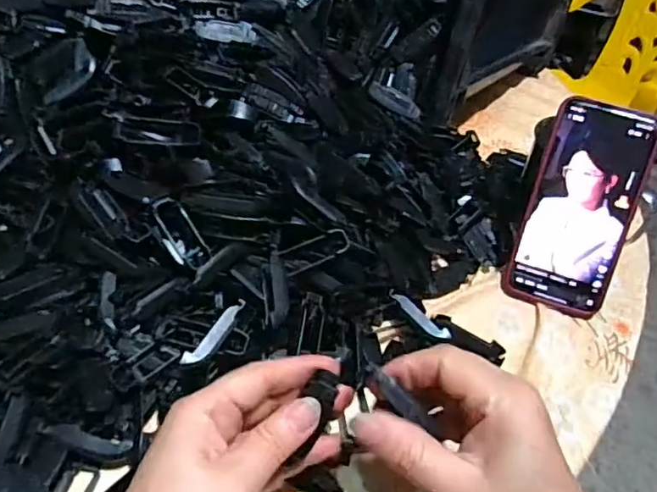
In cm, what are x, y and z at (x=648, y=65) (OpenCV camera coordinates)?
(93.0, -52.5, 160.3)

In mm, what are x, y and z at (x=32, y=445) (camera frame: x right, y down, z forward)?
(-165, 111, 336)

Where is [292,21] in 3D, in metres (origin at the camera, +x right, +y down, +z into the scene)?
(-0.033, -0.202, 0.510)

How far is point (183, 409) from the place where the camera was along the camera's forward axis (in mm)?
262

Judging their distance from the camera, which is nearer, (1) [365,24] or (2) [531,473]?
(2) [531,473]

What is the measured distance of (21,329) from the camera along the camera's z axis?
0.359 m

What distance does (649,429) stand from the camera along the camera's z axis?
1319mm

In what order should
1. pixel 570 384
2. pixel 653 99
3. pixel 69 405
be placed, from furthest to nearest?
pixel 653 99 > pixel 570 384 > pixel 69 405

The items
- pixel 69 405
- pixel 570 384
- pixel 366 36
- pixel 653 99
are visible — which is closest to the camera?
pixel 69 405

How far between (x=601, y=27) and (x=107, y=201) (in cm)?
202.3

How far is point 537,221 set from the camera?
1.467 ft

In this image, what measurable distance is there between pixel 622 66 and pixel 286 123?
5.232 feet

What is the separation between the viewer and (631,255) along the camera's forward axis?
1.619 feet

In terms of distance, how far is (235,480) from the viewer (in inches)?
9.64

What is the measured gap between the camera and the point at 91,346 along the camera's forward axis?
36.4 cm

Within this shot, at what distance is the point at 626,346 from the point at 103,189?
40.0 centimetres

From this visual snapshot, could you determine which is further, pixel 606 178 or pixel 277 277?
pixel 606 178

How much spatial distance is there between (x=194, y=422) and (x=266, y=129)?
232mm

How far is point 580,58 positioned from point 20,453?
2204 mm

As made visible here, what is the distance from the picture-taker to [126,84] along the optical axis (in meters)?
0.430

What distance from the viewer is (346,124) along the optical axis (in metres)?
0.454

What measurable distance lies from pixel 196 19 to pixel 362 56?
0.143 meters
